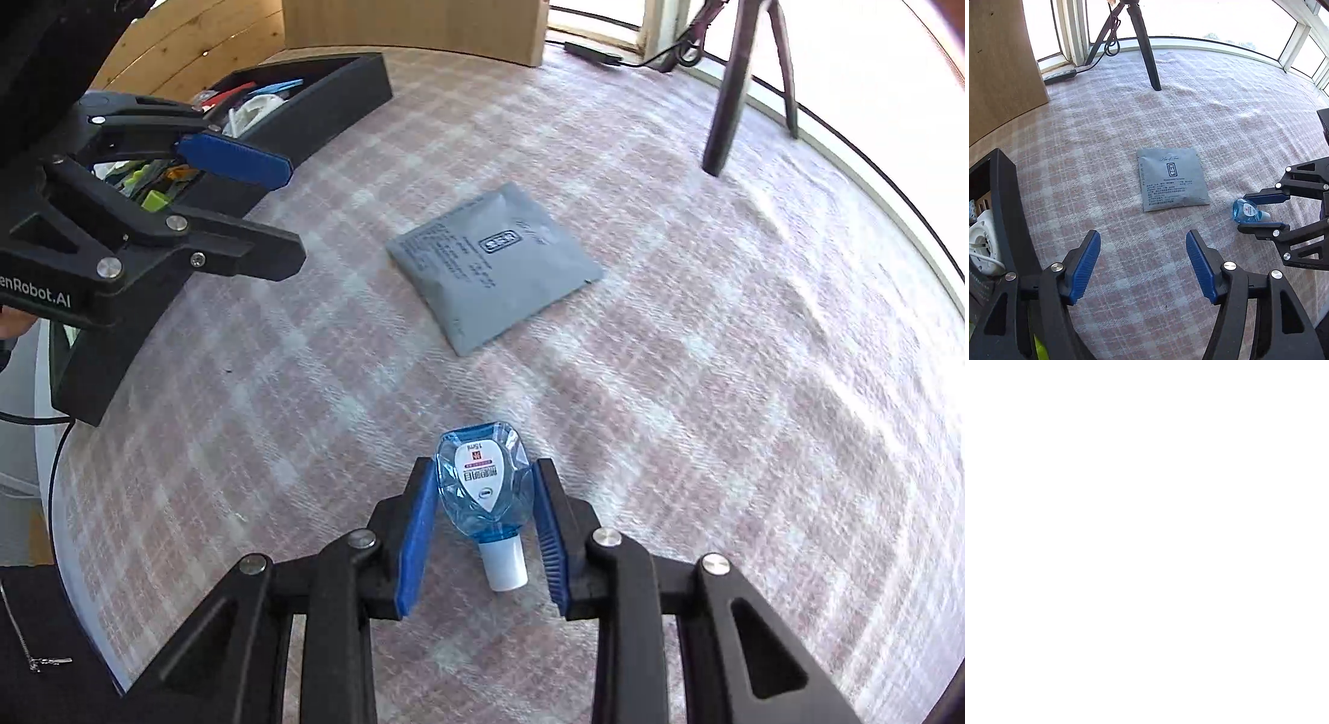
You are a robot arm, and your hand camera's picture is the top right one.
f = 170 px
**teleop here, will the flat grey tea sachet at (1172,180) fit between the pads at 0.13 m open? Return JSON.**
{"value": true}

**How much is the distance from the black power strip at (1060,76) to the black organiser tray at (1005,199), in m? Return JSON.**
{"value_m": 0.25}

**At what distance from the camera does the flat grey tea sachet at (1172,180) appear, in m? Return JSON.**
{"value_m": 0.18}

